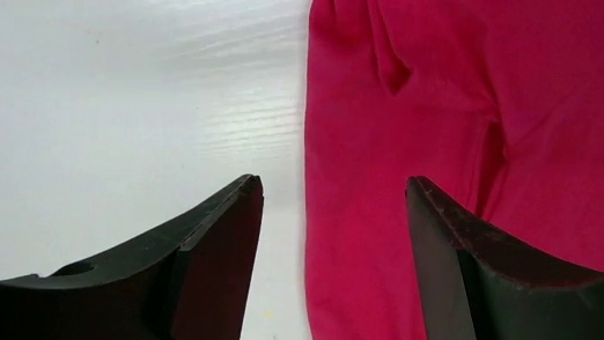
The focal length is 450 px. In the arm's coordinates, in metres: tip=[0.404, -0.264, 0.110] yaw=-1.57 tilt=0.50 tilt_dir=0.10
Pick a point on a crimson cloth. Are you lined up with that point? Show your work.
Crimson cloth: pixel (513, 37)
Where the gripper would land: (346, 106)
Error right in the picture ≈ 0.073 m
Error up in the picture ≈ 0.035 m
Picture right, in the arm's axes = (cos(yaw), sin(yaw)) = (cos(-1.57), sin(-1.57)) = (0.001, -1.000)
Picture up, in the arm's axes = (-sin(yaw), cos(yaw)) = (1.000, 0.001)
Move = error right · picture right + error up · picture up = 0.073 · (0.001, -1.000) + 0.035 · (1.000, 0.001) = (0.035, -0.073) m
Goal = tip + move = (0.404, -0.264) + (0.035, -0.073) = (0.439, -0.337) m
Distance to move = √(0.035² + (-0.073)²) = 0.081 m
Lined up (within 0.02 m)? 0.081 ≥ 0.02, so no
